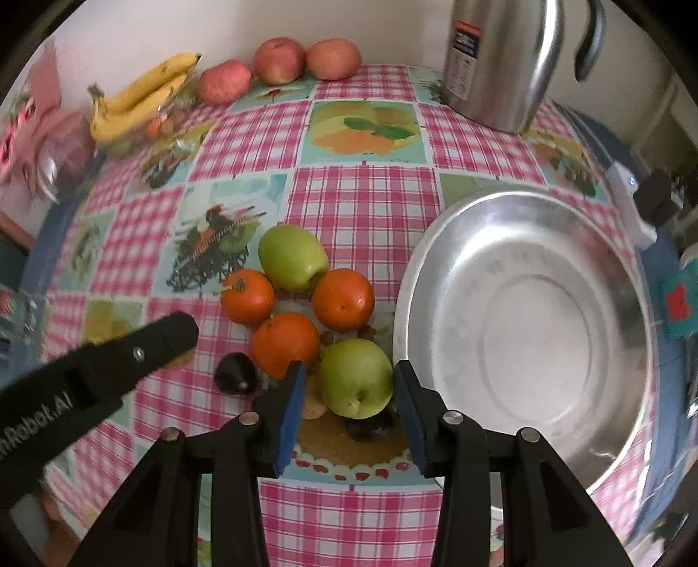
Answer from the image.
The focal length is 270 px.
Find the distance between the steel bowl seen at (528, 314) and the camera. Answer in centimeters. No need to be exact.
Estimated at 16 centimeters.

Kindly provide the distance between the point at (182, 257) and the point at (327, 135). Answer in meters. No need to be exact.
Close to 0.18 meters.

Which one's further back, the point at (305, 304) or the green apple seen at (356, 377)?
The point at (305, 304) is the farther one.

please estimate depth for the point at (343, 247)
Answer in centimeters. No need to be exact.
Its depth is about 19 centimeters.

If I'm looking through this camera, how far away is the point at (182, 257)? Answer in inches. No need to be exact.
I'd estimate 8 inches.

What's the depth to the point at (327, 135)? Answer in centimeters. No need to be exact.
23 centimeters.

